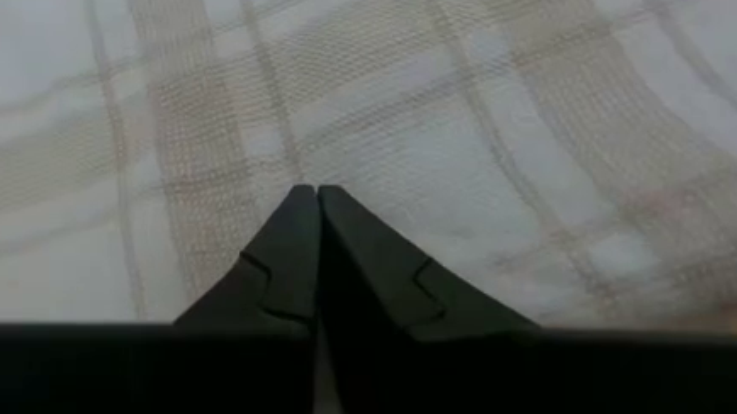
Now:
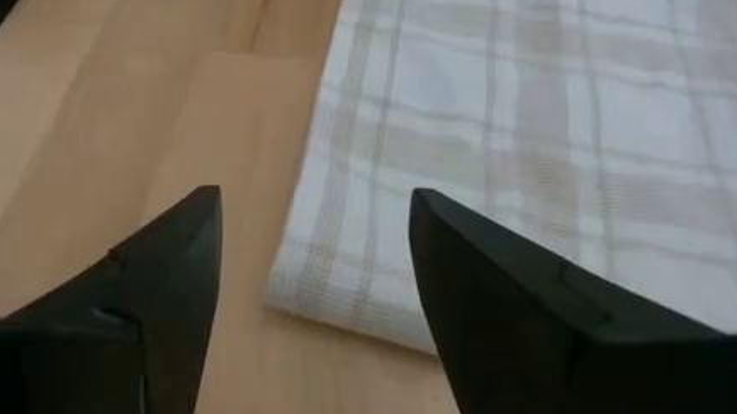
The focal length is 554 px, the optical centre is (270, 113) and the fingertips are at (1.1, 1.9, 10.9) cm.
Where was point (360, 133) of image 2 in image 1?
out of view
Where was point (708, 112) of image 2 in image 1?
out of view
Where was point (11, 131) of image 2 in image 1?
out of view
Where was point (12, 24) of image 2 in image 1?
out of view
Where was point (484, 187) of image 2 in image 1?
[116, 168]
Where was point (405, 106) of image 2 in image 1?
out of view
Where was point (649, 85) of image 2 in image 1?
out of view
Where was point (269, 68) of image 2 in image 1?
out of view
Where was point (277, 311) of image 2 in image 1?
out of view
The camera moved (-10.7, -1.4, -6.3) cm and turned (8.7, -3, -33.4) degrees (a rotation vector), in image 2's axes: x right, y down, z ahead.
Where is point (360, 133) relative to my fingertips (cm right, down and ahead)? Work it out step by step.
Match in image 1: out of view, so can't triangulate
Depth by eye ≈ 20.1 cm
Right of the camera = (x − centre x) × depth ÷ focal length = (360 − 270) × 20.1 ÷ 554 = 3.3 cm
Down from the camera = (y − centre y) × depth ÷ focal length = (133 − 113) × 20.1 ÷ 554 = 0.7 cm
Offset = (right, down, depth) − fingertips = (3.3, 0.7, 20.1) − (1.1, 1.9, 10.9) = (2.2, -1.2, 9.2) cm
Is that point where the fingertips would close? no
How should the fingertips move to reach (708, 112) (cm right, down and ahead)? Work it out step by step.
Match in image 1: out of view, so can't triangulate
Depth by eye ≈ 20.4 cm
Right of the camera ≈ 16.4 cm
Down from the camera ≈ 0.0 cm
Offset = (right, down, depth) − fingertips = (16.4, 0.0, 20.4) − (1.1, 1.9, 10.9) = (15.3, -1.9, 9.5) cm
Is that point where the fingertips would close? no
